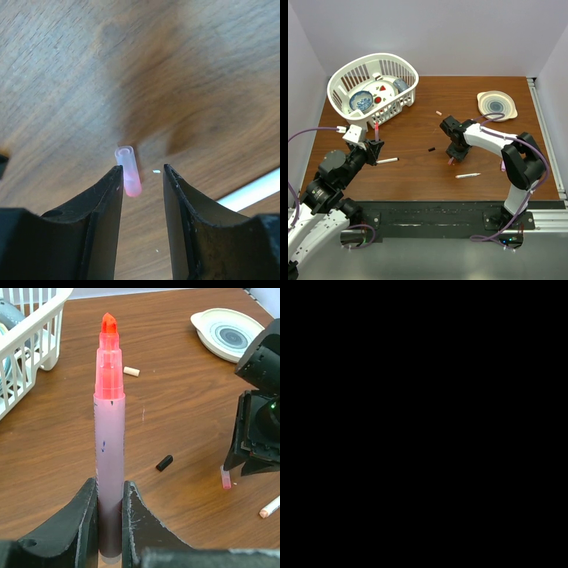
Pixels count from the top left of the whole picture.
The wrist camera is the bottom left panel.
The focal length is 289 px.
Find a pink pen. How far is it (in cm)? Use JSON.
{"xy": [109, 407], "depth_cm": 9.7}
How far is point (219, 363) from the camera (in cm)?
63.8
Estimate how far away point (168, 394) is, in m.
0.556
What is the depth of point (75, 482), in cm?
42.3
